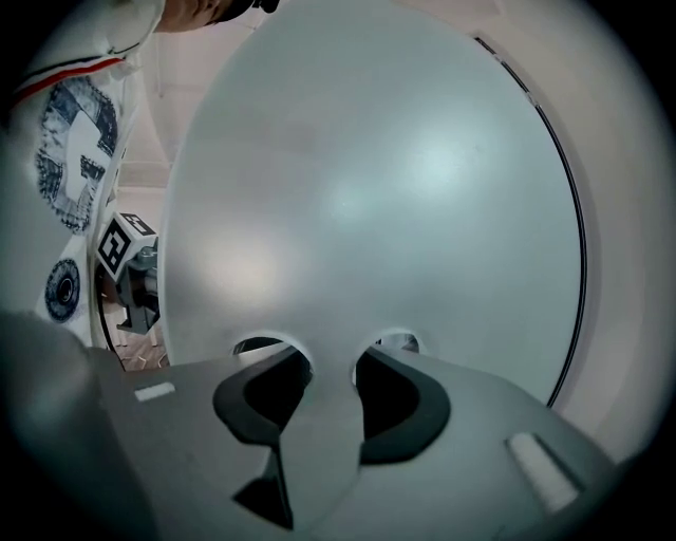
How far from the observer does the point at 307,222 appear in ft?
0.33

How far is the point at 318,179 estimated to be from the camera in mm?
101

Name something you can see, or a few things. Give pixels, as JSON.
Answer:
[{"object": "door handle", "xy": [325, 407]}, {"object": "pale glass", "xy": [370, 190]}]

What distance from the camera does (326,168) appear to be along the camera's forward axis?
101mm

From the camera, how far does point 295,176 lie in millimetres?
100
